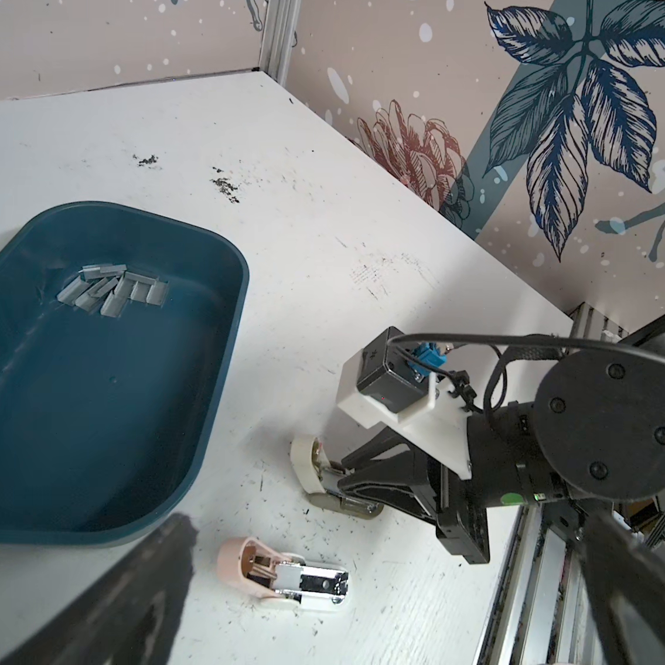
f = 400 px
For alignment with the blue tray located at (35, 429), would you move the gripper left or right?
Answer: left
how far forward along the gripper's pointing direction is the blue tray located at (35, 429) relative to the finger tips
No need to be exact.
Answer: Roughly 15 cm.
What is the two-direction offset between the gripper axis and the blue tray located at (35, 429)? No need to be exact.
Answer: 24 cm left, then 11 cm down.
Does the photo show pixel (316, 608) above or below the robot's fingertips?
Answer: Below.
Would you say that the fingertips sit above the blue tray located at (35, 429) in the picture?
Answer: No.
